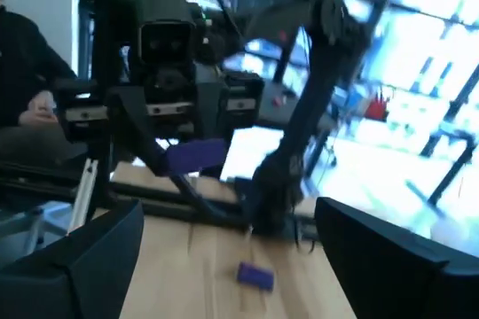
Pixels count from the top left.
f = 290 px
Compared with the fingertips, the purple block located at (254,276) sits off to the side by 6.6 centimeters right.
For the fingers to point right at the purple block located at (254,276), the wrist-cam view says move down.
Along where the gripper points, the separation between its tips and the purple block located at (254,276) is 28.9 centimeters.
